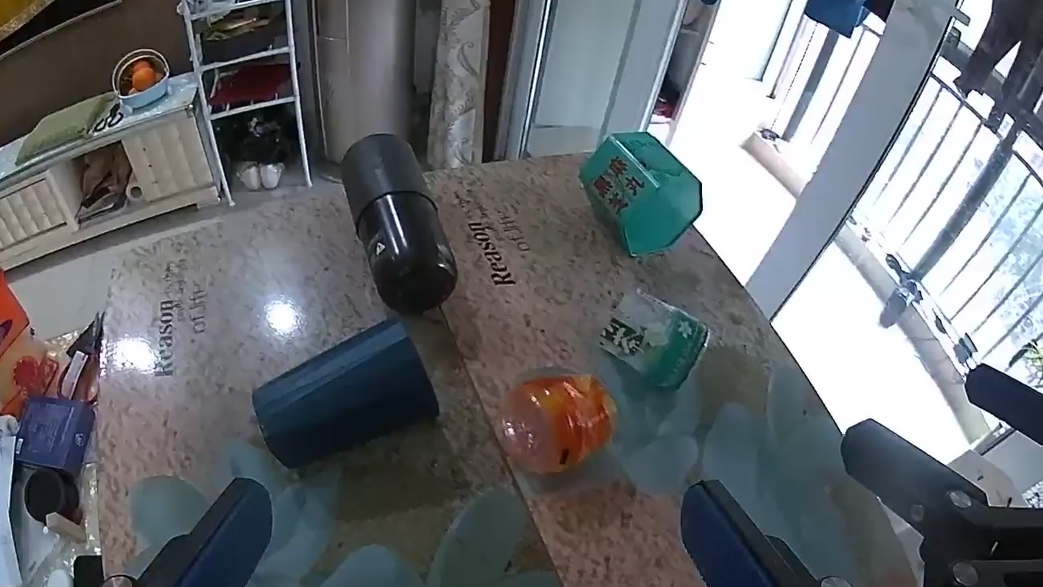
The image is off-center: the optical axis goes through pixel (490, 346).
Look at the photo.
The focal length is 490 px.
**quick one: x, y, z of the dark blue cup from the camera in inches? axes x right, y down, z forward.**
(-3.4, 1.2, 11.7)

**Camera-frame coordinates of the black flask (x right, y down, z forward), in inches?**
(-2.7, -3.7, 15.0)

